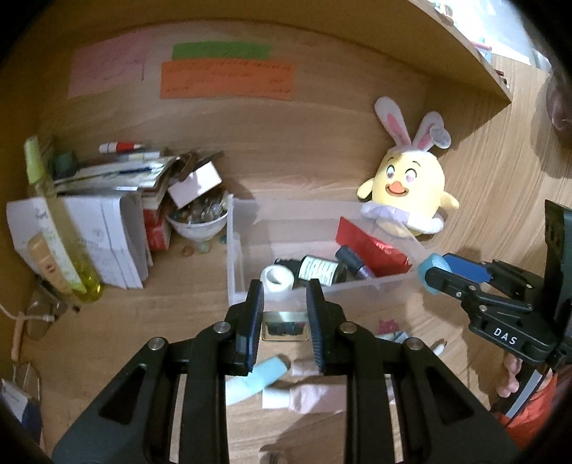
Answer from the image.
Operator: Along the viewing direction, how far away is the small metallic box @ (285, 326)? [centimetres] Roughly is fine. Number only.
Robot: 10
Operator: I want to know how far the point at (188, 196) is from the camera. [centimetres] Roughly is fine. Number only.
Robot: 28
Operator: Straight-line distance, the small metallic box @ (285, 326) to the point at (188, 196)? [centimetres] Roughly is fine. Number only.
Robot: 24
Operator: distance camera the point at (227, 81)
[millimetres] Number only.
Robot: 268
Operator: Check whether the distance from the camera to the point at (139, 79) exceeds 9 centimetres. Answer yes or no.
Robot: yes
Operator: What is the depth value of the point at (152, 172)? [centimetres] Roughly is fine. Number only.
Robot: 21
